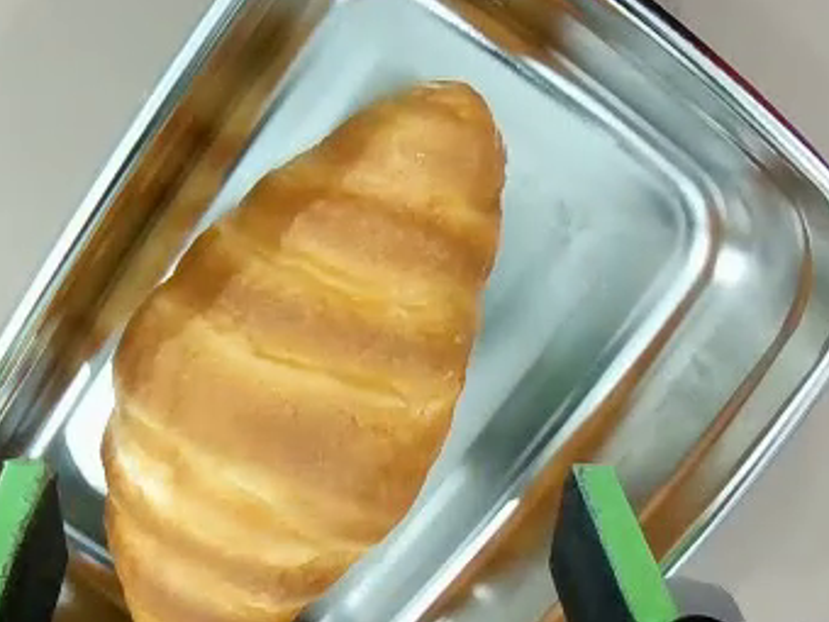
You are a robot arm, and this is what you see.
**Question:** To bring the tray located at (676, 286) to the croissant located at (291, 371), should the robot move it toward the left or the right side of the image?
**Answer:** left

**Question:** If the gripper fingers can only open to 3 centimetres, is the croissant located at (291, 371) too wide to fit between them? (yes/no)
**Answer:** yes

